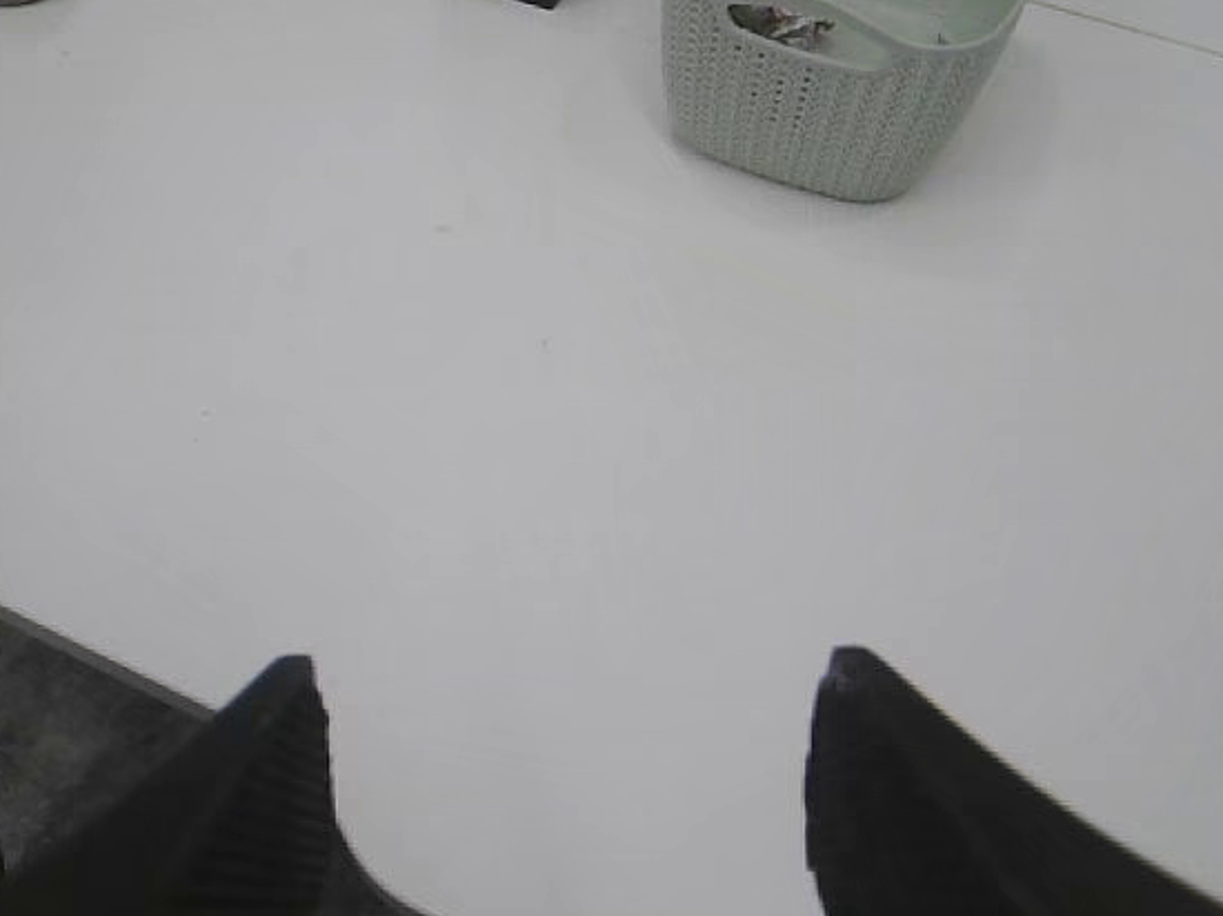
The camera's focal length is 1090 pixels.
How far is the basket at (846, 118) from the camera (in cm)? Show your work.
Real span ≈ 13.8 cm
Edges: (665, 82), (981, 82)
Apparent span = 981 - 665 = 316 px
Depth = focal length * real span / apparent span = 1090 * 13.8 / 316 = 47.6 cm
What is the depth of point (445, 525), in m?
0.396
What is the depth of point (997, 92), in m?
0.581
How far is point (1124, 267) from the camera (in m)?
0.501
